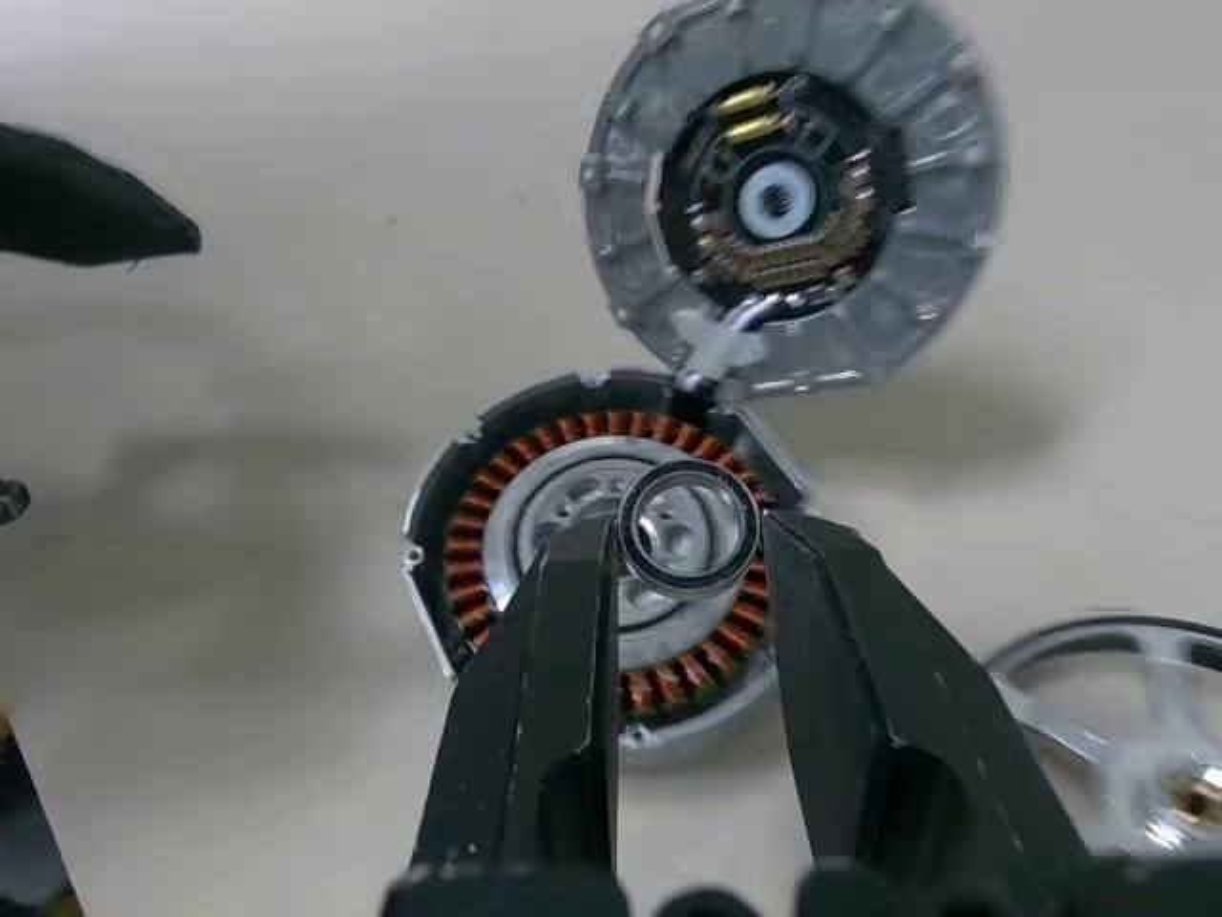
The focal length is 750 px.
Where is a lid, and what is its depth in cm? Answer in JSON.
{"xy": [795, 193], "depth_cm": 16.4}
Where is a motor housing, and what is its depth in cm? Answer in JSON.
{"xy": [506, 543], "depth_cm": 17.2}
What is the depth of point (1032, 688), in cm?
16.4
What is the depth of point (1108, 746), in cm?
14.4
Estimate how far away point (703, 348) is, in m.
0.178
